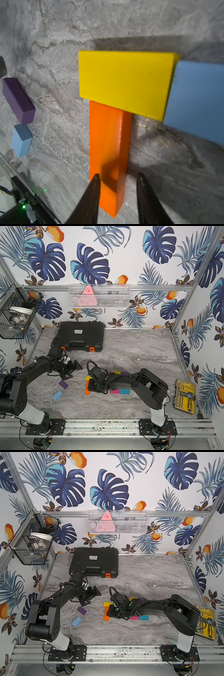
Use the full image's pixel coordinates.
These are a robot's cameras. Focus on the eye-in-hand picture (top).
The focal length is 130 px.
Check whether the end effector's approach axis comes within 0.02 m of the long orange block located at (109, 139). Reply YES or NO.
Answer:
NO
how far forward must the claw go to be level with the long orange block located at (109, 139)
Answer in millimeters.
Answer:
6
